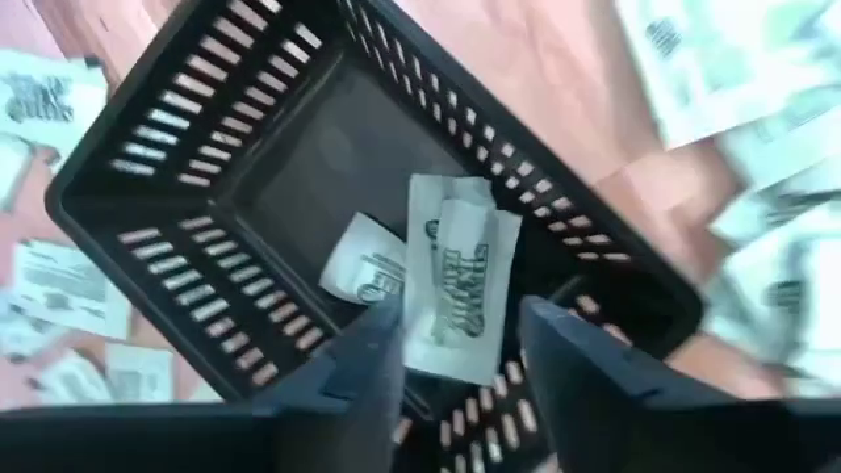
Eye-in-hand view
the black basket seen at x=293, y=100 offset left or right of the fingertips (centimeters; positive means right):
-6.3
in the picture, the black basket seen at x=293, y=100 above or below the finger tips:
above
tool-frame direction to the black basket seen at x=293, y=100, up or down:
up
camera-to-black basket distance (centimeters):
16.7
